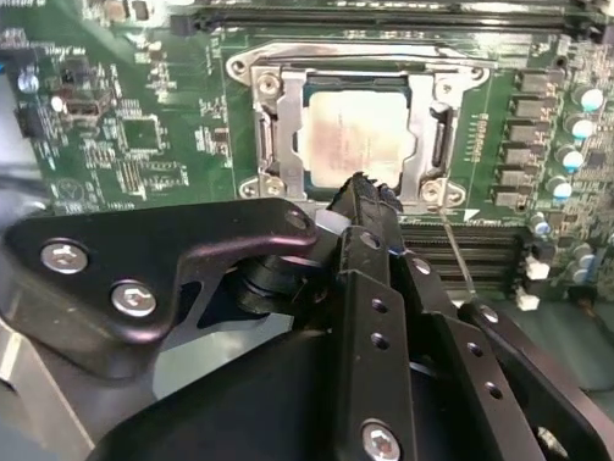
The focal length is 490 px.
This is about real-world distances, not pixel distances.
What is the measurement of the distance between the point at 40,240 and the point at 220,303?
0.136ft

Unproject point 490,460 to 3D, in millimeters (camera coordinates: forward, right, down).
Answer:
(67, 26, 33)

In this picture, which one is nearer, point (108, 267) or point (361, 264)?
point (108, 267)

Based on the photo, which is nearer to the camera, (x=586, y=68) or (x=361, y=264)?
(x=361, y=264)

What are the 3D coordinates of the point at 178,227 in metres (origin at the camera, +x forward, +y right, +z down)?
(0.090, -0.023, -0.001)

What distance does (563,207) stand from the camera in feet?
0.71

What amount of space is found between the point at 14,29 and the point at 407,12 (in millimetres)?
151

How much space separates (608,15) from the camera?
6.22 inches

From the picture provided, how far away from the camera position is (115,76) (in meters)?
0.20

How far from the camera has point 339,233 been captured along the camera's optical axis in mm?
125

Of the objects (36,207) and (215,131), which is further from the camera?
(36,207)

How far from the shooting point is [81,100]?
0.636 feet

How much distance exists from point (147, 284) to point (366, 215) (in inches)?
2.98

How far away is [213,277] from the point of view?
3.73 inches

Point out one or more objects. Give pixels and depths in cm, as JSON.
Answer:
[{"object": "silvery cpu cover", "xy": [285, 127], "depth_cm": 19.8}, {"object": "thin metal lever rod", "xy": [458, 254], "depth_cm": 23.3}]

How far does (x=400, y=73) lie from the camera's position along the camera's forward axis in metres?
0.18

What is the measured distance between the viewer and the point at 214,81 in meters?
0.20

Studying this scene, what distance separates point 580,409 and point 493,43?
140 millimetres
